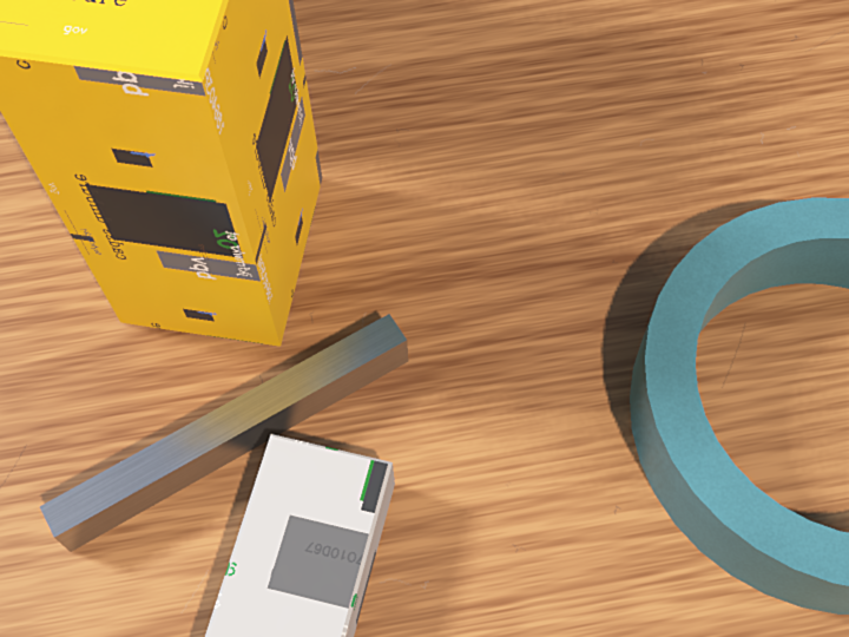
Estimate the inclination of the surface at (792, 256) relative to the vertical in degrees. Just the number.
0

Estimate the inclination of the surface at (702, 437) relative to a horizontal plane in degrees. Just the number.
0

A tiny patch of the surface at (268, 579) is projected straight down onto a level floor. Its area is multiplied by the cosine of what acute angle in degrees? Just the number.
0

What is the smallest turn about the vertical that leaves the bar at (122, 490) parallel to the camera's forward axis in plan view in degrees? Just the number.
60

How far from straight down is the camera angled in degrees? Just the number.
27

